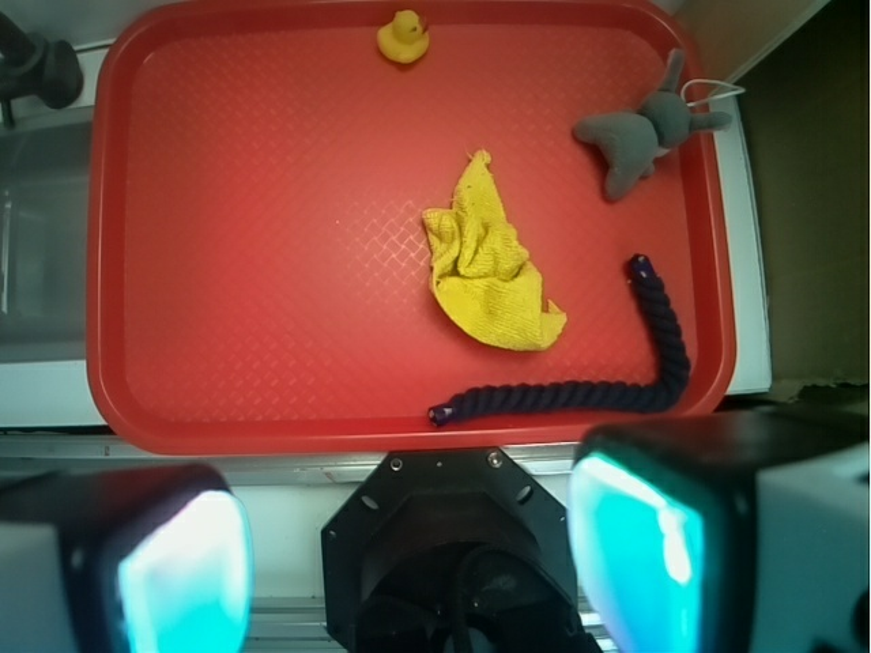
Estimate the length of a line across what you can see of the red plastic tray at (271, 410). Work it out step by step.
Physical size ≈ 40.4 cm
Edges: (90, 227), (720, 227)
Apparent size = 720 − 90 = 630 px
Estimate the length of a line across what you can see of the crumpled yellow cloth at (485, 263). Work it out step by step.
Physical size ≈ 5.9 cm
Edges: (431, 289), (522, 246)
Apparent size = √((522 − 431)² + (289 − 246)²) = 101 px
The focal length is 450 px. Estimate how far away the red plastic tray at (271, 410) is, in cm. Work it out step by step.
Depth = focal length × physical size ÷ apparent size = 450 × 40.4 ÷ 630 = 28.9 cm
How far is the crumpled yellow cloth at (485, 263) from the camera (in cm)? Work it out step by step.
Depth = focal length × physical size ÷ apparent size = 450 × 5.9 ÷ 101 = 26.3 cm
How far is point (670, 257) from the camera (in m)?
0.294
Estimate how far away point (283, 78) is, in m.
0.294
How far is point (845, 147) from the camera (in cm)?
22.7
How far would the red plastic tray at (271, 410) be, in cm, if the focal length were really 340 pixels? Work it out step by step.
Depth = focal length × physical size ÷ apparent size = 340 × 40.4 ÷ 630 = 21.8 cm
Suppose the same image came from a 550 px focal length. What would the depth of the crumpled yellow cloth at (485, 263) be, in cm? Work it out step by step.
Depth = focal length × physical size ÷ apparent size = 550 × 5.9 ÷ 101 = 32.1 cm
